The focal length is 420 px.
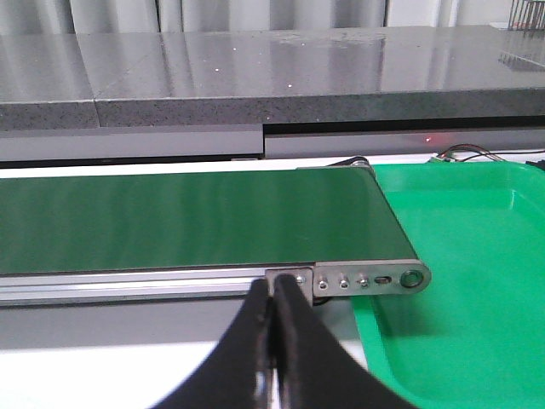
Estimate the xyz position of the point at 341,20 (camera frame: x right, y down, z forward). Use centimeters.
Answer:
(17.9, -43.8, 105.9)

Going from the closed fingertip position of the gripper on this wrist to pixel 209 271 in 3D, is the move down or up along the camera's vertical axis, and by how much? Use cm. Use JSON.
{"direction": "down", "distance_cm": 2.1}

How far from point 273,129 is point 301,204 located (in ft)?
0.84

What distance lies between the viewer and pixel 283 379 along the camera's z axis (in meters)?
0.08

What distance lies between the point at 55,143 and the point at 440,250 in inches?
20.13

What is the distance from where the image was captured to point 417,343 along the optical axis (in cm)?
31.0

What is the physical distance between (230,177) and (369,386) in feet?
1.15

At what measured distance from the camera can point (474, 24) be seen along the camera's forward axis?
105.9 centimetres

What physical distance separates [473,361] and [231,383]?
285mm

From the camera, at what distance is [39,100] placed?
1.811 feet

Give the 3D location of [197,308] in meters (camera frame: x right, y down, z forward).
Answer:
(-0.060, 0.095, 0.353)

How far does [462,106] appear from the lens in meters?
0.57

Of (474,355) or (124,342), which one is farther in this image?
(124,342)

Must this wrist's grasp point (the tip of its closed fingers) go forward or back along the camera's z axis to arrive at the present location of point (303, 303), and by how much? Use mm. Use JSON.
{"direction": "back", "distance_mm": 20}

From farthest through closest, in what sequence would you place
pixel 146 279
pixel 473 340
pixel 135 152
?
1. pixel 135 152
2. pixel 473 340
3. pixel 146 279

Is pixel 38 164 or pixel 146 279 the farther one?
pixel 38 164

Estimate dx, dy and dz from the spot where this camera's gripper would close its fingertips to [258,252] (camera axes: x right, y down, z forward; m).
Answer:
(-0.011, 0.010, 0.187)

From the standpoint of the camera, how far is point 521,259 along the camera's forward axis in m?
0.39

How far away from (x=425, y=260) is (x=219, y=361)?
35.7 cm

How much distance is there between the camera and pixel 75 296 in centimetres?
29.5

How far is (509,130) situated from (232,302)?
19.19 inches

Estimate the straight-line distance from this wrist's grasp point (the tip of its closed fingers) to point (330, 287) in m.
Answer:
0.18

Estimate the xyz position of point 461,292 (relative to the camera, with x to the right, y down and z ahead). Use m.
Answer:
(0.162, 0.083, 0.356)

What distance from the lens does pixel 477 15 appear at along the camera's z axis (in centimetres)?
105.1

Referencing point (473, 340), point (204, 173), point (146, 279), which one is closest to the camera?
point (146, 279)

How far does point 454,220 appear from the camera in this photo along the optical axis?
45.5 cm
